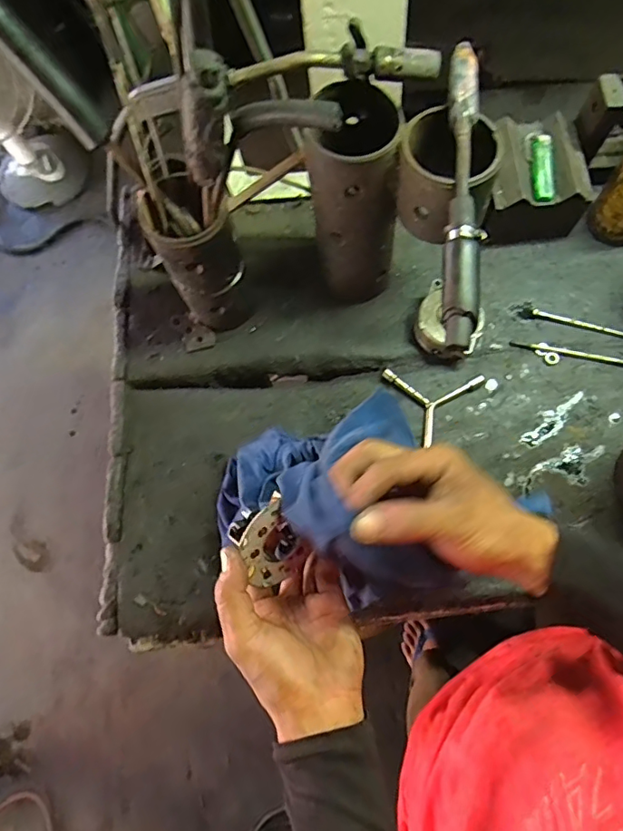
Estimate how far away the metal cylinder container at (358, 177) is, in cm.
54.6
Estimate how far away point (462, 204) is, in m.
0.40
